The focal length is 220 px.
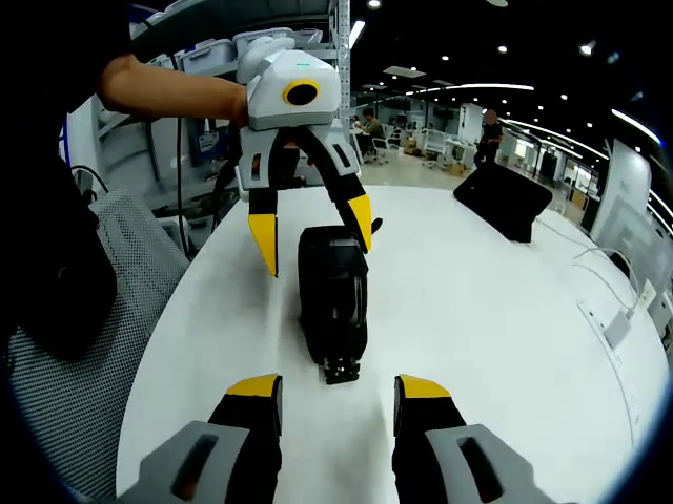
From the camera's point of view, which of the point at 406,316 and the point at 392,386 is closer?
the point at 392,386

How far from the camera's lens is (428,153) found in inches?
157.01

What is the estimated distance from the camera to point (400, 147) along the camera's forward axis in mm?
4555

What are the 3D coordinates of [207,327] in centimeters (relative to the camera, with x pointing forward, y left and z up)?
(18.5, 12.9, -5.9)

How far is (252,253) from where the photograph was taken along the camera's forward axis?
0.28 m

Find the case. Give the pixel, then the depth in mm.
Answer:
[333, 291], 132 mm

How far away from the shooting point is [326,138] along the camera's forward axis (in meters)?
0.18

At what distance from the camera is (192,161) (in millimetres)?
1825

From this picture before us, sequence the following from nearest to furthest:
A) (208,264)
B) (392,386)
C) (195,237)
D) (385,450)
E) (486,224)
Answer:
(385,450) < (392,386) < (208,264) < (486,224) < (195,237)

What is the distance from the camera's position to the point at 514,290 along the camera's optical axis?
22.7cm

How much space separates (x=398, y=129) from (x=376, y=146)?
5.182 ft

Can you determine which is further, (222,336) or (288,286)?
(288,286)

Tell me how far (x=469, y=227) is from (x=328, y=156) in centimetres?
31.0

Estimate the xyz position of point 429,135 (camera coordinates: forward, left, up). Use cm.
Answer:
(370.1, -183.5, 267.8)

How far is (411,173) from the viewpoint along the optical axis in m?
3.21

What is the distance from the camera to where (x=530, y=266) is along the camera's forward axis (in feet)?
0.88

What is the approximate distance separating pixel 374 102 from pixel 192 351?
5978 millimetres

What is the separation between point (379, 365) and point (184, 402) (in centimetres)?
16.3
